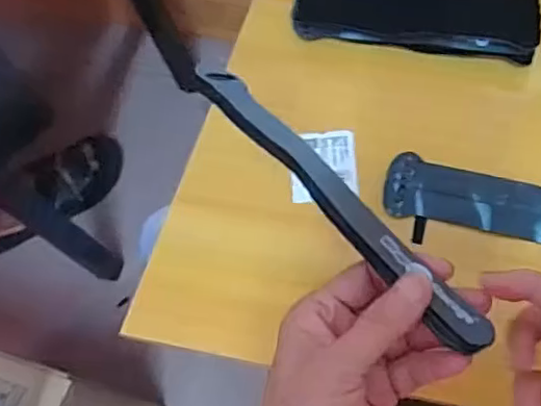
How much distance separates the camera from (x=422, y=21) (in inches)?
19.91

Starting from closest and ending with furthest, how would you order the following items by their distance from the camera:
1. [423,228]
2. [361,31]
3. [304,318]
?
[304,318]
[423,228]
[361,31]

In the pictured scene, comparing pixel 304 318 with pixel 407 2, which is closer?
pixel 304 318

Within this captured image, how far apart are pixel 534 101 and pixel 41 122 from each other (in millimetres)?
679

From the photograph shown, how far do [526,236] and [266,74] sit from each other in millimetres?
258

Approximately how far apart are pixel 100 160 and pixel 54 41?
0.783 feet

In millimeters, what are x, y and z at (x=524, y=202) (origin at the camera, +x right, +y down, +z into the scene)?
(193, -1, 446)

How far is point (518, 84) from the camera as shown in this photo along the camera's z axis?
0.52 metres

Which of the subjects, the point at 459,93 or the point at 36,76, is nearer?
the point at 459,93

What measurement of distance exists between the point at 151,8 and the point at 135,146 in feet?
0.81

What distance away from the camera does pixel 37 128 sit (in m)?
0.94

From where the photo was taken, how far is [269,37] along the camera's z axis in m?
0.55

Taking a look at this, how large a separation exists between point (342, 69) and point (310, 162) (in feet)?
0.88

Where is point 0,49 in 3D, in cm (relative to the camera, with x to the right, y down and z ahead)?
(-29.0, -17.4, 80.0)

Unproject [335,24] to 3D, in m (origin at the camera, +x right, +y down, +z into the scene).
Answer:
(0.057, -0.148, 0.519)

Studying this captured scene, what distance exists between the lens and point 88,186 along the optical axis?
1.09 meters

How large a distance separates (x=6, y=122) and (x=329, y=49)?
48.3 centimetres

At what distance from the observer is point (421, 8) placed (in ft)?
1.67

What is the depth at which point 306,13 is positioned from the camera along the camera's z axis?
20.68 inches

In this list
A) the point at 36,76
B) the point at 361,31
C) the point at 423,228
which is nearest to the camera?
the point at 423,228

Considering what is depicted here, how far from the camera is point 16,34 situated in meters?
0.82

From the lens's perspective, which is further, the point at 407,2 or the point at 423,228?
the point at 407,2

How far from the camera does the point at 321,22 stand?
0.52m
